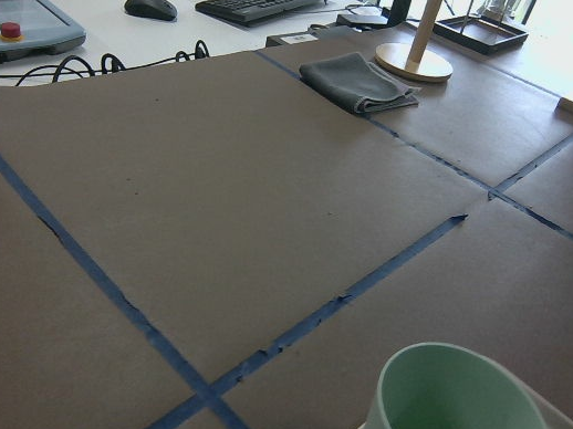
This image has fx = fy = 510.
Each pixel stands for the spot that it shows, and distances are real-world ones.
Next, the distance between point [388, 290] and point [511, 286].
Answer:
11.5 centimeters.
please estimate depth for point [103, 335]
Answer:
32.2 centimeters.
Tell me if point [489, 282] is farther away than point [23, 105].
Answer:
No.
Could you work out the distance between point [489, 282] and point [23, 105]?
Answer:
47.0 centimeters.
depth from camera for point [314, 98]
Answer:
65.6 centimeters.
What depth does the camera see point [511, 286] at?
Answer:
43.6 centimeters.
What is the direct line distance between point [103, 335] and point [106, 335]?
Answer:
0.2 centimeters.
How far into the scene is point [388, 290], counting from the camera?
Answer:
40.3 centimeters.
